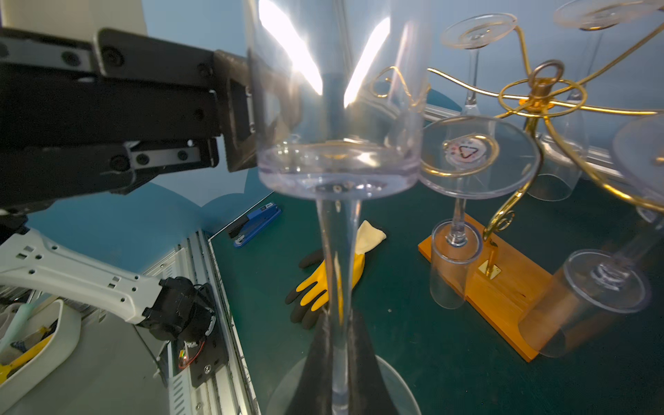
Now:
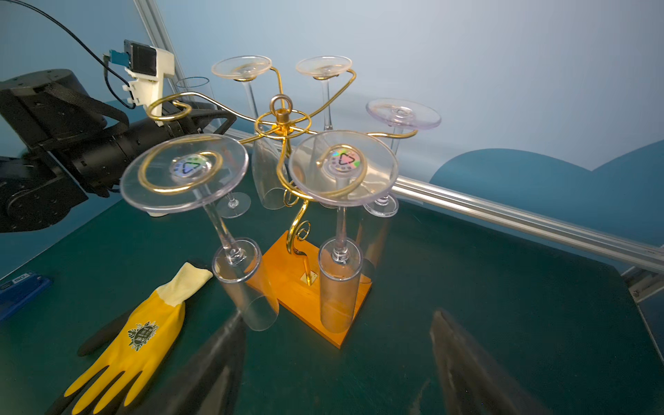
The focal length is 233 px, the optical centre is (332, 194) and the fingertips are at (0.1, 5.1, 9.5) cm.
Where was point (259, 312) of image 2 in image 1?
[451, 292]
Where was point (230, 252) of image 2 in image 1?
[456, 233]
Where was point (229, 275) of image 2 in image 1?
[450, 255]
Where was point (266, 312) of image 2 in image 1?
[457, 294]
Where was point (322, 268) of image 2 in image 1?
[571, 281]
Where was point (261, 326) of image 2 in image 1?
[446, 304]
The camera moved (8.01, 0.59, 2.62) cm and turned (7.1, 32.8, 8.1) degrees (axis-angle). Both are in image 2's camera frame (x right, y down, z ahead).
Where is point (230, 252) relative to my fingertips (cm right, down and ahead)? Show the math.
Same point in image 1: (456, 233)
Lens distortion: small
With the camera's turn undone = (456, 233) rotated by (-7.1, -32.8, -8.1) degrees = (320, 250)
Shift in x = 320 - 230 = 90 px
Pixels from centre = 320 - 332 = -12 px
Depth = (focal length * move right - pixels from centre * move ahead) / shift = (233 * 8.01 - (-12) * 2.62) / 90 = (1866.33 - (-31.44)) / 90 = 1897.77 / 90 = 21.1 cm
Right of the camera ≈ -9.3 cm
Down from the camera ≈ 5.0 cm
Offset = (right, down, depth) - fingertips = (-9.3, 5.0, 21.1) - (0.1, 5.1, 9.5) = (-9.4, -0.1, 11.6) cm
Between the fingers? no
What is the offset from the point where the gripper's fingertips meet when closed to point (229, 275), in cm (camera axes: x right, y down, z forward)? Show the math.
Same point in image 1: (450, 255)
Lens distortion: small
With the camera's turn undone = (450, 255) rotated by (-7.1, -32.8, -8.1) degrees = (318, 272)
Shift in x = 318 - 229 = 89 px
Pixels from centre = 318 - 332 = -14 px
Depth = (focal length * move right - pixels from centre * move ahead) / shift = (233 * 8.01 - (-14) * 2.62) / 89 = (1866.33 - (-36.68)) / 89 = 1903.01 / 89 = 21.4 cm
Right of the camera ≈ -9.6 cm
Down from the camera ≈ 7.1 cm
Offset = (right, down, depth) - fingertips = (-9.6, 7.1, 21.4) - (0.1, 5.1, 9.5) = (-9.7, 2.0, 11.9) cm
Between the fingers? no
